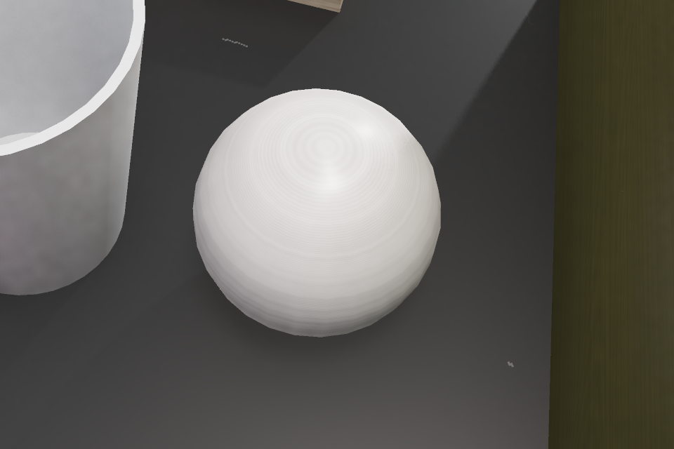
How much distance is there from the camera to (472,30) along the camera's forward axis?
0.445m

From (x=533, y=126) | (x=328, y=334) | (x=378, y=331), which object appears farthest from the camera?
(x=533, y=126)

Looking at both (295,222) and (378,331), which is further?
(378,331)

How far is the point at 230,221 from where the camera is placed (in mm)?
332

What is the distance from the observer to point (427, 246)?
34.5 centimetres

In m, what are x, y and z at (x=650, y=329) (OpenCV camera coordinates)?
(0.072, 0.024, 0.276)

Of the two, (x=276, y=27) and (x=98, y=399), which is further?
(x=276, y=27)

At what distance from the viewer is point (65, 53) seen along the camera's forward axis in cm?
37.1

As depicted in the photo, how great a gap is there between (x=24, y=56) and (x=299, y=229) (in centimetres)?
11.5

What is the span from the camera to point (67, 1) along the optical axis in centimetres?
35.2

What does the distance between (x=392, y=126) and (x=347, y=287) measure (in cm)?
4.9

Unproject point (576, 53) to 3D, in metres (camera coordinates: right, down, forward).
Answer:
(0.082, -0.058, 0.408)

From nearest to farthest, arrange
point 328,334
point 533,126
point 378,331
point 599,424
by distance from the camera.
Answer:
1. point 599,424
2. point 328,334
3. point 378,331
4. point 533,126

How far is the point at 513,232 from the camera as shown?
1.330 feet

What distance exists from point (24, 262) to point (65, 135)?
0.074m

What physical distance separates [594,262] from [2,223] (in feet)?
0.541

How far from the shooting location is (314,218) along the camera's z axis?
0.323m

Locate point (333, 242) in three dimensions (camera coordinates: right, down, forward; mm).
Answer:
(-1, 5, 325)

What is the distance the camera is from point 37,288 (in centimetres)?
37.7

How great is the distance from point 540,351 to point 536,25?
0.132 metres

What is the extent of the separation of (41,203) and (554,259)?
17.2 centimetres

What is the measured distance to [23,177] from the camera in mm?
301
